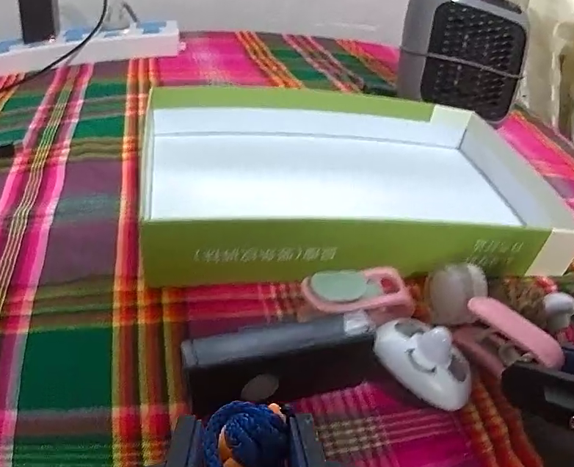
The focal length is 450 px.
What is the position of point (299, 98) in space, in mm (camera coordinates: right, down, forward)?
(9, -90, 294)

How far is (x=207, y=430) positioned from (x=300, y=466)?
0.094 feet

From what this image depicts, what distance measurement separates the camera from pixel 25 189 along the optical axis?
23.2 centimetres

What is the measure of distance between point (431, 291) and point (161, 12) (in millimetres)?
555

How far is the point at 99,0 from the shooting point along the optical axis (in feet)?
1.735

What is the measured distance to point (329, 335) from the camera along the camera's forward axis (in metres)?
0.146

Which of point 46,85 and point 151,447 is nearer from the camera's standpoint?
point 151,447

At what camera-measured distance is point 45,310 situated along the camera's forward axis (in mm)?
167

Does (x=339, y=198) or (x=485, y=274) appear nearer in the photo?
(x=485, y=274)

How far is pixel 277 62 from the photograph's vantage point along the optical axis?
0.458 m

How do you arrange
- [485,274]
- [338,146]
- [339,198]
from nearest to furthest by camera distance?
1. [485,274]
2. [339,198]
3. [338,146]

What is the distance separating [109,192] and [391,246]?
0.150m

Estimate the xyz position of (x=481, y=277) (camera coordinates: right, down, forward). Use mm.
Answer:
(84, 16, 183)

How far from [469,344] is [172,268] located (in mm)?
125

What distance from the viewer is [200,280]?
18.5cm

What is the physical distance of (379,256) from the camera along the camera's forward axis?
198mm

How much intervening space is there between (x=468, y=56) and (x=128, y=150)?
28.0cm

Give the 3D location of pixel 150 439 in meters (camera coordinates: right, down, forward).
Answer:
(-0.045, 0.067, 0.132)

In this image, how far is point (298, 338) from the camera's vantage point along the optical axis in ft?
0.470

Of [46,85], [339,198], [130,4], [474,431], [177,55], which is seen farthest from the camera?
[130,4]

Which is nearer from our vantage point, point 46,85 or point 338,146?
point 338,146

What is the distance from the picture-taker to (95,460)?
0.123 meters

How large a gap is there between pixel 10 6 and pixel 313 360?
2.069ft
